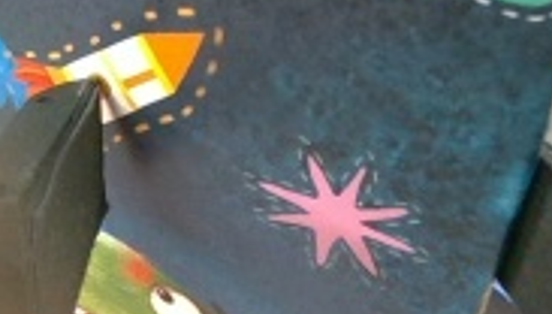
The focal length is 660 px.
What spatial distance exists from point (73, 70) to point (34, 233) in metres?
0.048

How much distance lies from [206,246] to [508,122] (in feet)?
0.200

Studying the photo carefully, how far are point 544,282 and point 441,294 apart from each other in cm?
2.4

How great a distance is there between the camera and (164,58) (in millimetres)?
101

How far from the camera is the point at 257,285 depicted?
121 mm

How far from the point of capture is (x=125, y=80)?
3.92 inches

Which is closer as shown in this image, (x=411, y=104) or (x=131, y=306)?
(x=411, y=104)

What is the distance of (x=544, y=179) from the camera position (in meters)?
0.075

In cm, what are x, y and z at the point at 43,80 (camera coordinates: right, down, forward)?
(-4.3, -1.4, 11.8)

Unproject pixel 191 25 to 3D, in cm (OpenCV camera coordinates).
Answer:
(-1.3, -1.9, 9.5)

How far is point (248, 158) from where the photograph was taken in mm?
104

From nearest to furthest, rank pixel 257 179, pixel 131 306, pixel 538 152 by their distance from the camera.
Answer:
pixel 538 152 → pixel 257 179 → pixel 131 306

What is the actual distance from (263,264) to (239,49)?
4.1cm

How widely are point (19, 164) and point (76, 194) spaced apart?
0.49 inches

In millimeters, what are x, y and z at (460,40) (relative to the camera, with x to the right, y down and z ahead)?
(21, -14, 78)

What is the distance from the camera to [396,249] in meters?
0.100

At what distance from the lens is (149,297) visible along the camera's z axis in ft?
0.465

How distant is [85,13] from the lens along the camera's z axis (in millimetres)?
103

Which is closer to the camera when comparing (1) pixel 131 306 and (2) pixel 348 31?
(2) pixel 348 31

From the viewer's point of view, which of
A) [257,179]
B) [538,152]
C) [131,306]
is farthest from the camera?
[131,306]

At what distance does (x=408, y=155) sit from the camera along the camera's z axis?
0.296 feet

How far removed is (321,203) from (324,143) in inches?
0.44
